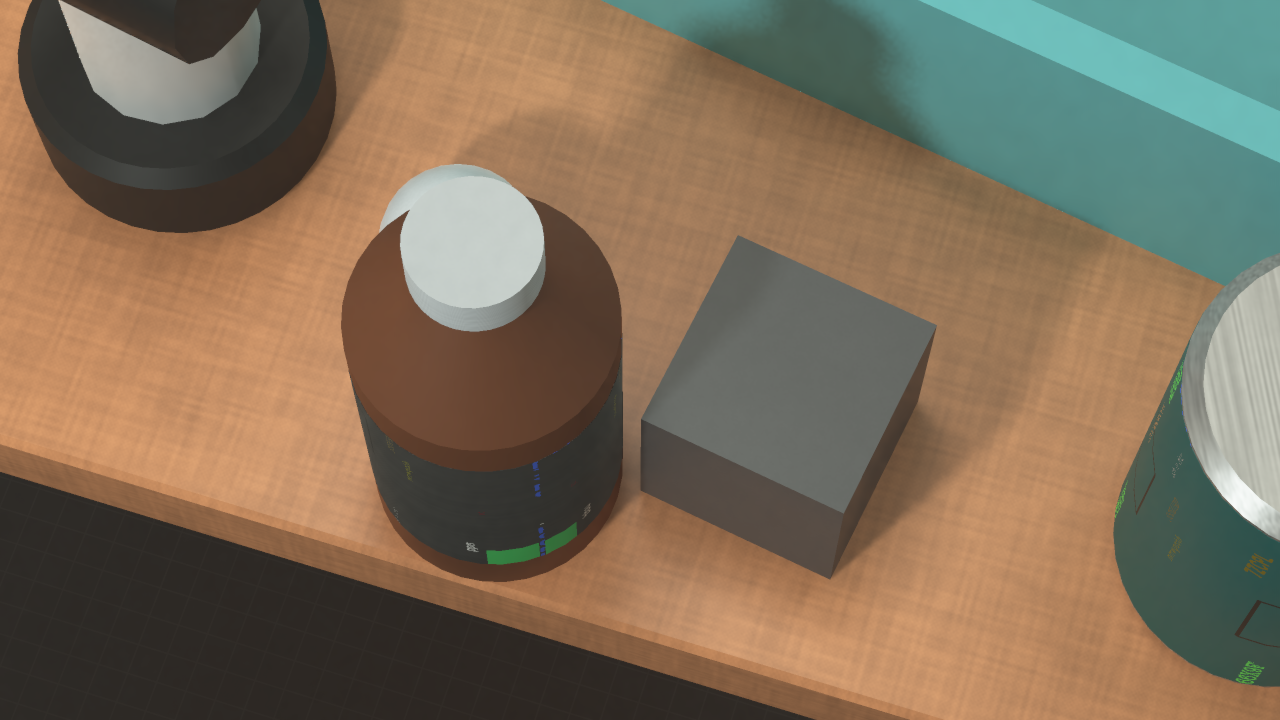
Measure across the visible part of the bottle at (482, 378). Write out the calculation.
Actual span ≈ 6.1 cm
Opposite edges: (351, 381), (622, 376)
Span in the image = sqrt((622 - 351)^2 + (381 - 376)^2) = 271 px
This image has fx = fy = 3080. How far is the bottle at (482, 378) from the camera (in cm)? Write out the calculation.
Distance from the camera = focal length * actual span / span in the image = 3080 * 6.1 / 271 = 69.3 cm
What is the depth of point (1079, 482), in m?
0.773
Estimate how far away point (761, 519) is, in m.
0.747
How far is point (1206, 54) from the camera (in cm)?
81.2
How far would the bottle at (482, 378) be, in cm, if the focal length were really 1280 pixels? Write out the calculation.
Distance from the camera = focal length * actual span / span in the image = 1280 * 6.1 / 271 = 28.8 cm
